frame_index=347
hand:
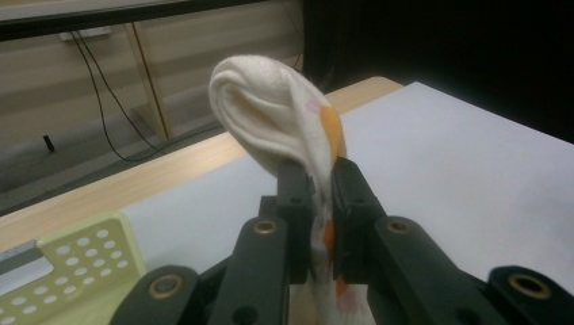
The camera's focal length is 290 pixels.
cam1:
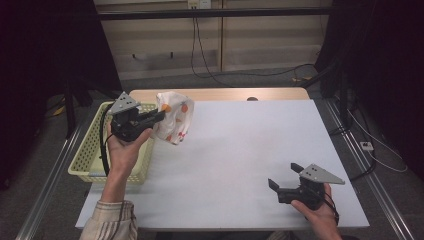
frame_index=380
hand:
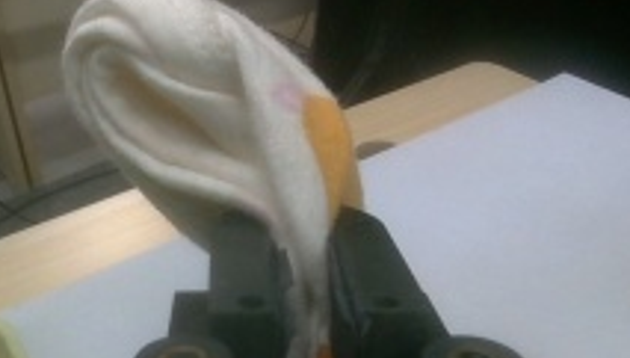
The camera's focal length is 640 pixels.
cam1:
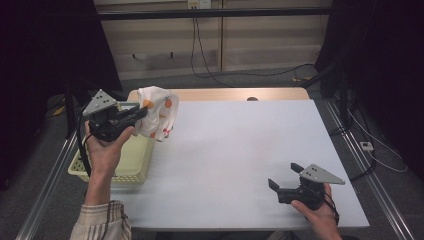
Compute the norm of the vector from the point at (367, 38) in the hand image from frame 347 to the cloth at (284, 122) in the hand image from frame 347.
1324 mm
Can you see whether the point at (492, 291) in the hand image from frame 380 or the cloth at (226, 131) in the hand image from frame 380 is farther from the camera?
The point at (492, 291) in the hand image from frame 380
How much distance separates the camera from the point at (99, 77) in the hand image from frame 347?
1166 mm
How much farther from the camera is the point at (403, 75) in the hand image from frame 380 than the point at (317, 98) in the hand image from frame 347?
1512 mm
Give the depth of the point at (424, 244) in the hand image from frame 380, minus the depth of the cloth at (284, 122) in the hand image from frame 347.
376 mm
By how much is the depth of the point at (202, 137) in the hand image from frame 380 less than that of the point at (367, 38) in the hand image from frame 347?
1160 mm
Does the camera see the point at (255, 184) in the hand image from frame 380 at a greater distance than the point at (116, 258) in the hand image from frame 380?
No
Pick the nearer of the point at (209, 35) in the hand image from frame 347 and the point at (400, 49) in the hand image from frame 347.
The point at (400, 49) in the hand image from frame 347
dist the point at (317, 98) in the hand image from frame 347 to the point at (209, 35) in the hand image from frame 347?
1471 mm
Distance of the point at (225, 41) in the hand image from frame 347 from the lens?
1468 mm
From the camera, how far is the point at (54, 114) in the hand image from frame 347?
1137 mm
